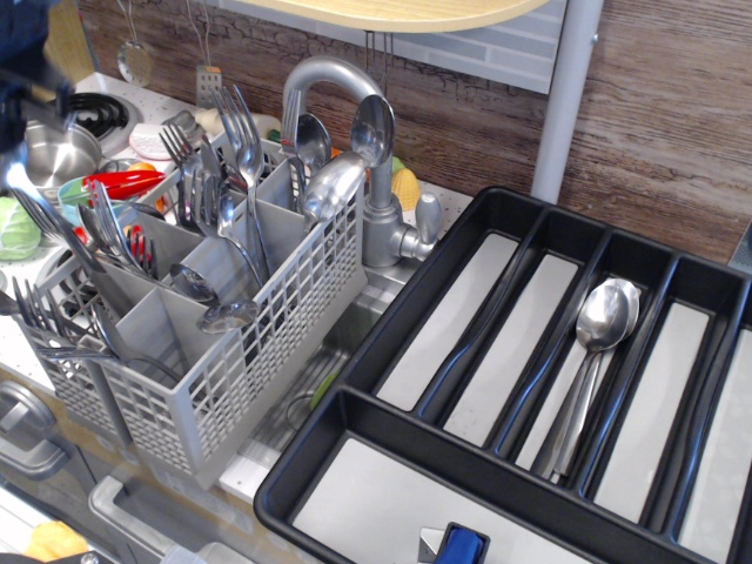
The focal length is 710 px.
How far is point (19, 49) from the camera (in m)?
0.36
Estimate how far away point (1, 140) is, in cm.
38.8
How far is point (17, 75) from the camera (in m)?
0.34
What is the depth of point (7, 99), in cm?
35.9
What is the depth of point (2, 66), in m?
0.34
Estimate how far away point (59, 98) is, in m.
0.35
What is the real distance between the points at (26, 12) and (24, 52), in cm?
1.9
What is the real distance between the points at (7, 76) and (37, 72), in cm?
1.9
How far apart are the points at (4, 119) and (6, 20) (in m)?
0.05
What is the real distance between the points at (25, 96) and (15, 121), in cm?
3.4
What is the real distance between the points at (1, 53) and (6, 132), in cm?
5.3
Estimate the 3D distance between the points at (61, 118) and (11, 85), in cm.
2.8
